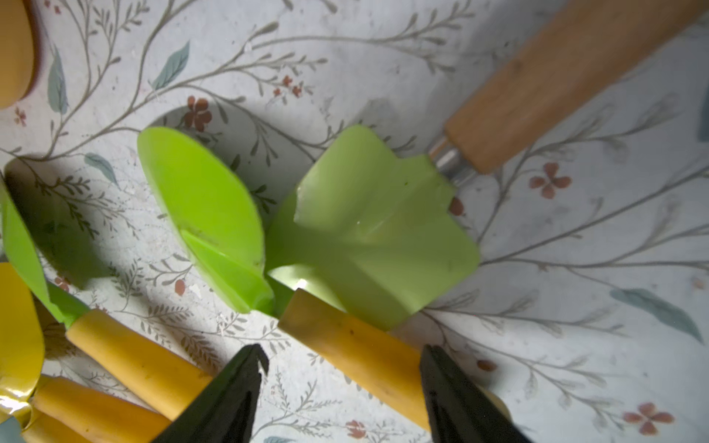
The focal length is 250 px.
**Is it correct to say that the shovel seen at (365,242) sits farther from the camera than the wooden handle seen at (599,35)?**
yes

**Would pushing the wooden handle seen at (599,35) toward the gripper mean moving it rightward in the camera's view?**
no

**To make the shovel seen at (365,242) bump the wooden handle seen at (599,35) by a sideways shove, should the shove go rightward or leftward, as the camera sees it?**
rightward

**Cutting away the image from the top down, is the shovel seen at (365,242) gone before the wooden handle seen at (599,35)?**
no

